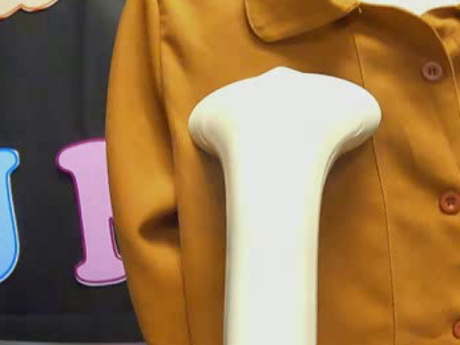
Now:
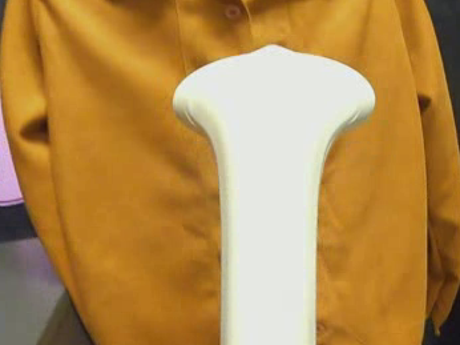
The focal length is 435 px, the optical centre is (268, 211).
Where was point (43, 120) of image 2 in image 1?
[170, 211]
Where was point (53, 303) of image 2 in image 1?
out of view
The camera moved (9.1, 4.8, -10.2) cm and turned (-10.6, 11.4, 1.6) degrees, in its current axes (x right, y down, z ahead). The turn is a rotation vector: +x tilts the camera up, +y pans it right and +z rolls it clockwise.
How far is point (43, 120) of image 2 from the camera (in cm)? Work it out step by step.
In image 1: (170, 211)
Lens distortion: too large to triangulate
Estimated depth ≈ 36.2 cm
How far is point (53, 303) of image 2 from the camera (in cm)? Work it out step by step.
In image 1: out of view, so can't triangulate
Estimated depth ≈ 35.5 cm
